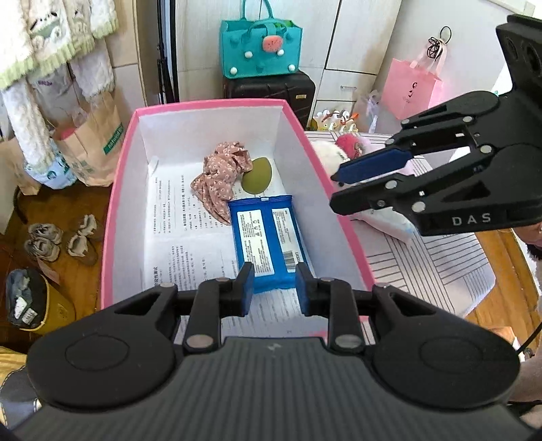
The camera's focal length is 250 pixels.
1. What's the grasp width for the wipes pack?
7.3 cm
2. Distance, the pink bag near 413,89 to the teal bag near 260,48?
63.7 cm
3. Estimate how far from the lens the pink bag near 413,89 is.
84.7 cm
